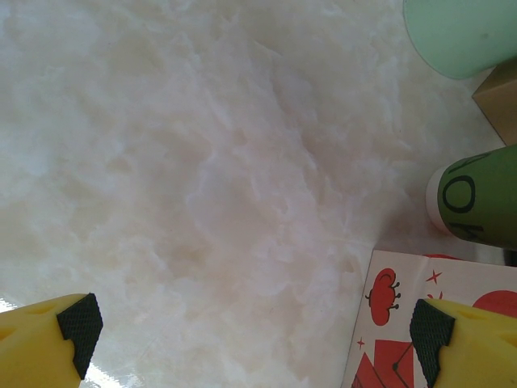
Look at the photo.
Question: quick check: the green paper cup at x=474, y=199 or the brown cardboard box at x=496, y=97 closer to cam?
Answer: The green paper cup

